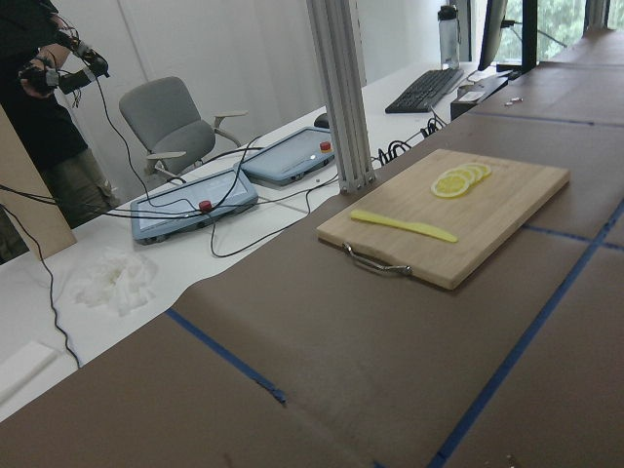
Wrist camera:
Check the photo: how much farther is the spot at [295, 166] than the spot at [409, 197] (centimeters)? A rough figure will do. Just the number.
42
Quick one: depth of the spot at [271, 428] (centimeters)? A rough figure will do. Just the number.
44
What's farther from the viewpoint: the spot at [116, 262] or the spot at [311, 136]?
spot at [311, 136]
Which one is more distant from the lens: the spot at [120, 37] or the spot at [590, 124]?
spot at [120, 37]
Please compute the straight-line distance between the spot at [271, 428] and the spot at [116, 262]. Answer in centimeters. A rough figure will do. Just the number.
61
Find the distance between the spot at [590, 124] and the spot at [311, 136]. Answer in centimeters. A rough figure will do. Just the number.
64
